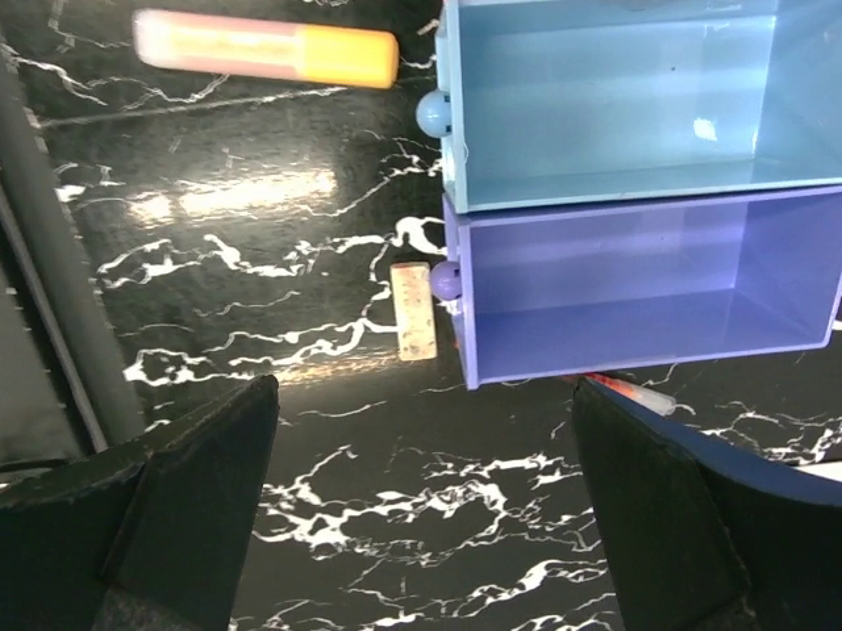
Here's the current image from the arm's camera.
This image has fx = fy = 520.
How far to go forward till I'm level with the purple bin seen at 574,289?
Roughly 11.8cm
The purple bin seen at 574,289: left or right of the hand?
Right
